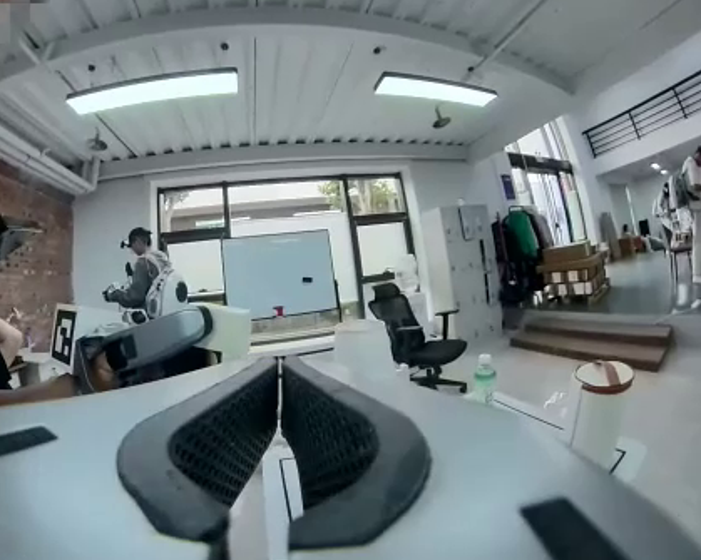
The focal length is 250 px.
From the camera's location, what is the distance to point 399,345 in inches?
92.57

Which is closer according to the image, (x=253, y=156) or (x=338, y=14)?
(x=338, y=14)

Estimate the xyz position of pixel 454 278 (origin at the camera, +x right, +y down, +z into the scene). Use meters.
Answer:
(1.280, 0.000, 3.212)

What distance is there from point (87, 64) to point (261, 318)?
2716 millimetres

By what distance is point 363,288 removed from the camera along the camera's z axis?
11.750ft

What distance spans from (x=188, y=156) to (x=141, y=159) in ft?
2.034

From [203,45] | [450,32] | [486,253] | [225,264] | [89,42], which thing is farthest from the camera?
[486,253]

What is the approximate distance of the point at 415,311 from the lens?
3077mm

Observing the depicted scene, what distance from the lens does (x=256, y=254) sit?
2497 mm

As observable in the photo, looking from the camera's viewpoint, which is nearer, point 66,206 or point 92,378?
point 92,378

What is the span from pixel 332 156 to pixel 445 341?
247.2 cm

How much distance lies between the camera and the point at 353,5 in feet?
3.544

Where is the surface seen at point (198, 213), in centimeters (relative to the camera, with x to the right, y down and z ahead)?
(-191.8, -82.5, 275.5)

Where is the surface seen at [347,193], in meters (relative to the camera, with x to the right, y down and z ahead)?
(-0.015, -1.211, 3.473)

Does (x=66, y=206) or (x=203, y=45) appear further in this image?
(x=66, y=206)

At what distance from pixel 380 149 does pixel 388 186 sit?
0.615 m

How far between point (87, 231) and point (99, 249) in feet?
1.020

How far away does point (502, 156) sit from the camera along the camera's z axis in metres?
4.344

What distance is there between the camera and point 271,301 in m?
2.564

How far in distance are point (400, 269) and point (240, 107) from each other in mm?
2484

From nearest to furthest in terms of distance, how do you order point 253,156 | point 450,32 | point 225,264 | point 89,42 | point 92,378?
point 92,378
point 89,42
point 450,32
point 225,264
point 253,156

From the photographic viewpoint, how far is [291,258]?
103.95 inches

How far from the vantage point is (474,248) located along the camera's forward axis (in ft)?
10.936
